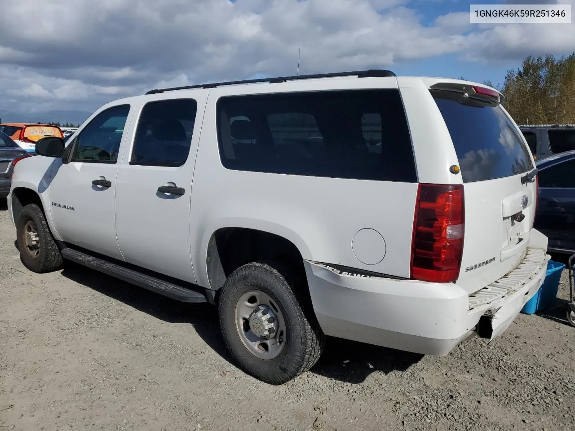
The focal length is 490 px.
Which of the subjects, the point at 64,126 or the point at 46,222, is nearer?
the point at 46,222

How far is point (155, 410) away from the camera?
307cm

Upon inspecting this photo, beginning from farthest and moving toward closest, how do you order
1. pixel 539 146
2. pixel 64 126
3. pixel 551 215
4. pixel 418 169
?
pixel 64 126
pixel 539 146
pixel 551 215
pixel 418 169

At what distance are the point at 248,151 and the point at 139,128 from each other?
138 centimetres

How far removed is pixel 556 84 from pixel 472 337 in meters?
35.1

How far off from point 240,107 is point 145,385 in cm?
204

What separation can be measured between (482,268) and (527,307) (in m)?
2.04

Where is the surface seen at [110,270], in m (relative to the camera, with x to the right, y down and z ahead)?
(-1.59, 0.50, 4.41)

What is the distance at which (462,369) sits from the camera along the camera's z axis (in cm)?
355

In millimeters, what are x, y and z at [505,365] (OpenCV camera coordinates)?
(1598, 1101, 3602)

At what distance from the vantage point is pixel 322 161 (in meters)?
2.94

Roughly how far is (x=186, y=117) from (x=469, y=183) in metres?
2.23

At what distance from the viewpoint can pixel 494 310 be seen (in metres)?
2.74

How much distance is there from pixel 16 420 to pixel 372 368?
2.35 m

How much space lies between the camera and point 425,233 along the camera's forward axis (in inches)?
99.6

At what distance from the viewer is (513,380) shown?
340 centimetres

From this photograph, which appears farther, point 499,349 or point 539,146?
point 539,146

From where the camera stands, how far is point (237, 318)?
3475 millimetres

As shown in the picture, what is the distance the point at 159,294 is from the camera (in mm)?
5180

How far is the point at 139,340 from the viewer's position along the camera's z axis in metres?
4.02

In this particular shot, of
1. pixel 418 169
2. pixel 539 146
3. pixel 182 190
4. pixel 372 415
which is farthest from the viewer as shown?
pixel 539 146

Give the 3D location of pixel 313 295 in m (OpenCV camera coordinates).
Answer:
(0.16, 0.48, 2.95)

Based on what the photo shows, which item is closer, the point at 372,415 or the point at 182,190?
the point at 372,415
